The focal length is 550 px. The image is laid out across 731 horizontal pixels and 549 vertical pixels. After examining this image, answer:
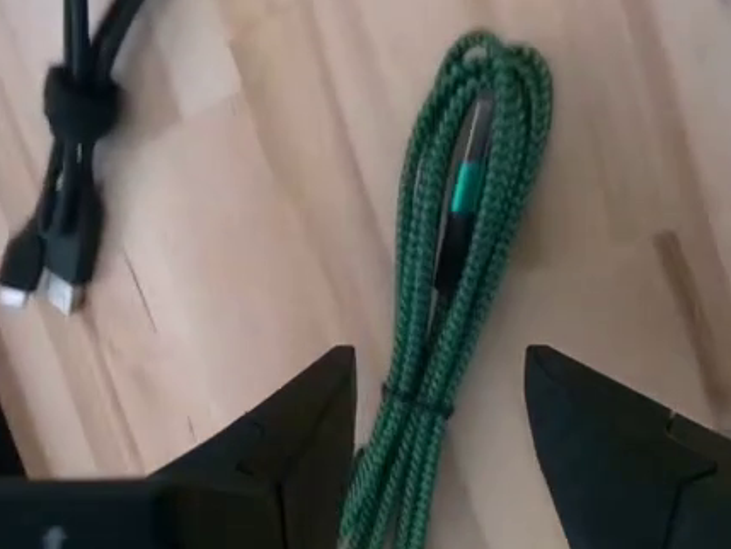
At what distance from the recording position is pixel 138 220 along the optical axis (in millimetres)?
173

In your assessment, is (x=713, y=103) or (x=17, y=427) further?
(x=17, y=427)

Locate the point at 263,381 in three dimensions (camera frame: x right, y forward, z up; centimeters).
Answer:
(-2.9, 16.2, -3.1)

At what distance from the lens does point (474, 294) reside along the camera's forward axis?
0.118 metres

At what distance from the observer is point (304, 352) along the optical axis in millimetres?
154

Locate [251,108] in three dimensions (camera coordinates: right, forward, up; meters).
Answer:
(-0.030, 0.148, 0.044)

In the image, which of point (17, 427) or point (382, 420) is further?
point (17, 427)

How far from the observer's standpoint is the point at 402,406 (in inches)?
5.10

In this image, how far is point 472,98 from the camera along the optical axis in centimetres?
11.2

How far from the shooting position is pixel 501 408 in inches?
5.16

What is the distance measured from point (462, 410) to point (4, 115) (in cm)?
17.9

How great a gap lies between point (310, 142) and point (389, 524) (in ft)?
0.326

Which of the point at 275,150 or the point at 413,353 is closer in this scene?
the point at 413,353

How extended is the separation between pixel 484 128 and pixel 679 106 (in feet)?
0.125

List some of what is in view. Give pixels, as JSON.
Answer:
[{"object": "coiled green braided cable", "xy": [467, 188]}]

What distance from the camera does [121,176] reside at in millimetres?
173

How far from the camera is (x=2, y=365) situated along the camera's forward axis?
0.216m

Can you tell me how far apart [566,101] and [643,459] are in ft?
0.256
